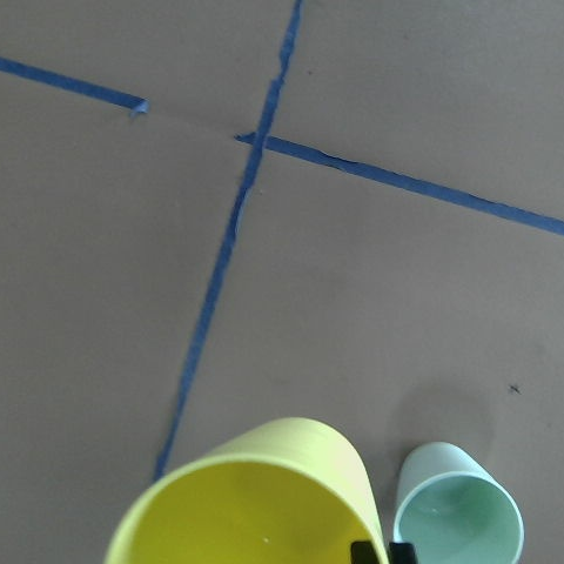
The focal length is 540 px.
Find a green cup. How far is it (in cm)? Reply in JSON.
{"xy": [460, 517], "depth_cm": 38.3}
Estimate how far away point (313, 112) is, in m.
0.40
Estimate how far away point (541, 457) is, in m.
0.40
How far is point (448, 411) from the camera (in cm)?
40.4
